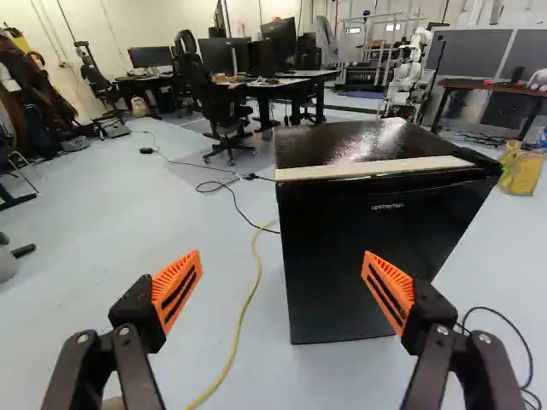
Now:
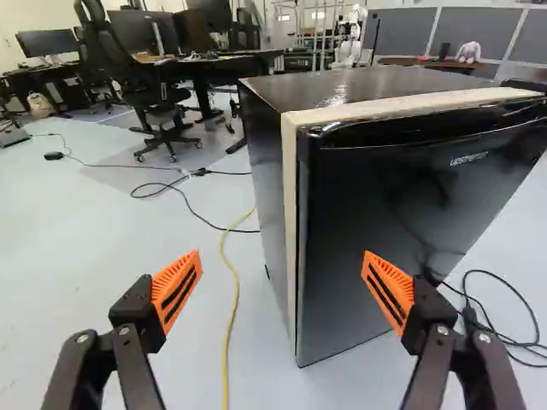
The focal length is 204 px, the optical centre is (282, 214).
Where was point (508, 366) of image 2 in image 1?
on the gripper
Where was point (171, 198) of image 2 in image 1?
[224, 196]
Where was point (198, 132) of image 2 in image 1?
[256, 141]
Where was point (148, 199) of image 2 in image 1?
[207, 194]
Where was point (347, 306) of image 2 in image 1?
[323, 297]
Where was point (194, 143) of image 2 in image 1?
[250, 150]
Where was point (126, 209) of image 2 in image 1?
[191, 200]
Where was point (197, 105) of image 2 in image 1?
[258, 116]
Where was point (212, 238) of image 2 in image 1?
[247, 234]
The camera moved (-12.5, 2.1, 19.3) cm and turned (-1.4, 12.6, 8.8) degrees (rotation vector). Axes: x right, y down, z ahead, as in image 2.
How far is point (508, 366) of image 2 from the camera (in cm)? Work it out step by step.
Same point in image 1: it moves with the camera, so can't triangulate
Depth by eye ≈ 8.5 cm
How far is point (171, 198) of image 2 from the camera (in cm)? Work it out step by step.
Same point in image 1: (224, 196)
Lens distortion: small
Without the rotation = (224, 196) rotated by (1.4, -12.6, -8.8) degrees = (169, 203)
Parallax in y = 203 - 198 = 5 px, too small to triangulate
Depth by eye ≈ 148.3 cm
